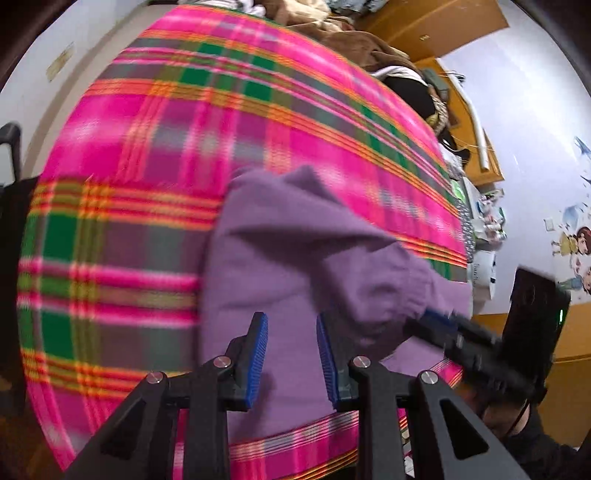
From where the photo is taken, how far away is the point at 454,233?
0.444 m

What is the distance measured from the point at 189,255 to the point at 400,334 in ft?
0.667

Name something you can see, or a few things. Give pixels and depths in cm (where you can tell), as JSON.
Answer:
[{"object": "pink plaid bed cover", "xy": [147, 147], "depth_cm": 14.9}, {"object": "cluttered shelf", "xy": [484, 218]}, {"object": "purple fleece garment", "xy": [295, 258], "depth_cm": 18.5}]

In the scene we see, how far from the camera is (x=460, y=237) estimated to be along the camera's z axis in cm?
46.6

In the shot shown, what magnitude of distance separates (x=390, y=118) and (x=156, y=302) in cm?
51.0

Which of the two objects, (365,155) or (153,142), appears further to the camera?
(365,155)

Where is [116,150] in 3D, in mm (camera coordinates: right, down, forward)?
(-154, -93, 133)

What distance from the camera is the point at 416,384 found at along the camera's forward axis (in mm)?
69

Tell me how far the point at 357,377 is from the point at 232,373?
48 mm

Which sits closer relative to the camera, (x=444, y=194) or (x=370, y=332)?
(x=370, y=332)

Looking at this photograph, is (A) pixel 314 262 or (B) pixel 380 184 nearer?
(A) pixel 314 262

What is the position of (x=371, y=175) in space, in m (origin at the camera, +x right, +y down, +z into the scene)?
(0.110, -0.117, 0.294)

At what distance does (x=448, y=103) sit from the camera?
126.8cm

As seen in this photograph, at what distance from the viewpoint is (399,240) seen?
30.1 cm

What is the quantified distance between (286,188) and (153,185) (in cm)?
11.0

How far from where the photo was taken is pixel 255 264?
0.554 ft

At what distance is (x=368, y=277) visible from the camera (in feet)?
0.637

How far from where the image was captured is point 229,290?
156 millimetres
